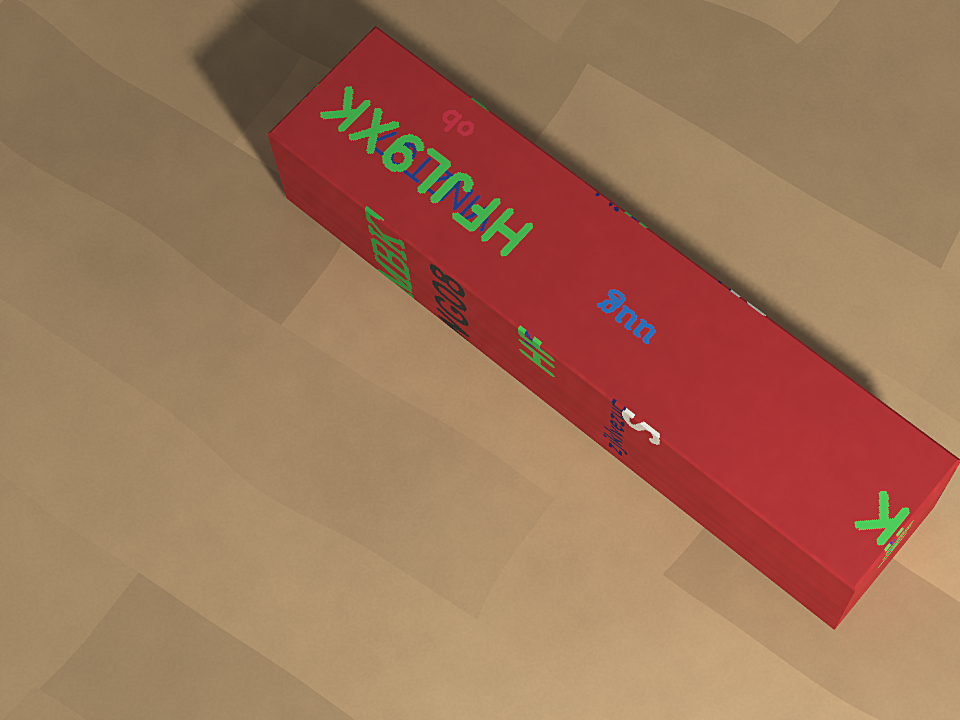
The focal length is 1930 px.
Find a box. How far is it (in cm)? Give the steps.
Location: (611, 326)
Edges: (315, 86), (900, 547)
Span in the image = sqrt((900 - 315)**2 + (547 - 86)**2) = 745 px
Actual span ~ 18.6 cm
Depth = focal length * actual span / span in the image = 1930 * 18.6 / 745 = 48.2 cm
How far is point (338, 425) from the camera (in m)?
0.502
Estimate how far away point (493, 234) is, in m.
0.478
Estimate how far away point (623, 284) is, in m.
0.472
